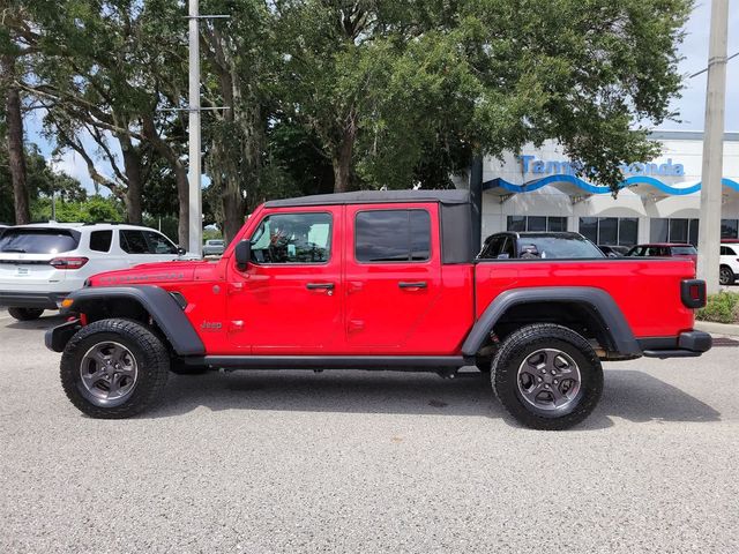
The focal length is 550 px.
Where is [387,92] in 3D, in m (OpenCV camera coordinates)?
(0.45, -4.59, 13.77)

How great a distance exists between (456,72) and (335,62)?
179 inches

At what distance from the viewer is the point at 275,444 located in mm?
4215

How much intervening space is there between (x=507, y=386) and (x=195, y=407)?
2834 millimetres

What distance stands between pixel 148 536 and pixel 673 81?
19.3 metres

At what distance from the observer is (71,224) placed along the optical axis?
954 centimetres

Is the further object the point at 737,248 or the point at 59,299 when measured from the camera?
the point at 737,248

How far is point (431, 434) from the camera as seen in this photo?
4.45 m

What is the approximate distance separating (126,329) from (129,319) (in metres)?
0.30

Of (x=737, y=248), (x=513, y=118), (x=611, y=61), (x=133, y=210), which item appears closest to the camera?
(x=513, y=118)

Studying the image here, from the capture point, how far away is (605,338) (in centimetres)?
457

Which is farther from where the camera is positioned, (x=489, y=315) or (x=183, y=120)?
(x=183, y=120)

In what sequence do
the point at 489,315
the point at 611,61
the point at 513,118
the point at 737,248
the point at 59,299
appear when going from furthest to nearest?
the point at 737,248, the point at 611,61, the point at 513,118, the point at 59,299, the point at 489,315

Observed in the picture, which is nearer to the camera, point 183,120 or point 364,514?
point 364,514

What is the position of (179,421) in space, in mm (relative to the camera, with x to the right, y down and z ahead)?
(-1631, 1244, 4742)

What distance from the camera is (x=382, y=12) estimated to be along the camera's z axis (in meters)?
16.7

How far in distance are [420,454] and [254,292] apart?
6.32ft

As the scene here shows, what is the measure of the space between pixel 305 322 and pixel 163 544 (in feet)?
7.10

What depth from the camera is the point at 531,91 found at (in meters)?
13.5

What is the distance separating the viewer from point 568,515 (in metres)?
3.16

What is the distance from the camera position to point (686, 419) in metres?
4.85

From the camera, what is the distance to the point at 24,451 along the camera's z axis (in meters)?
4.04

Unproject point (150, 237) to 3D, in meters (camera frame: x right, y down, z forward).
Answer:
(-4.45, -0.81, 11.23)
